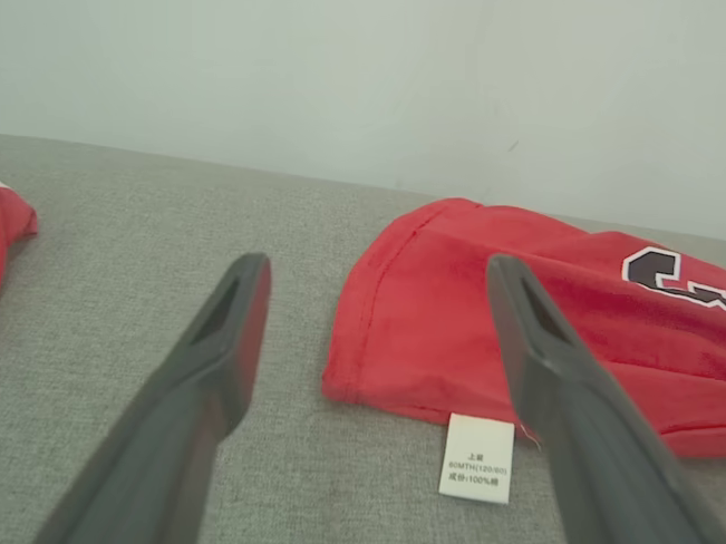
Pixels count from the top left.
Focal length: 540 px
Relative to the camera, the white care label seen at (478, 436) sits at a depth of twenty-two centimetres.
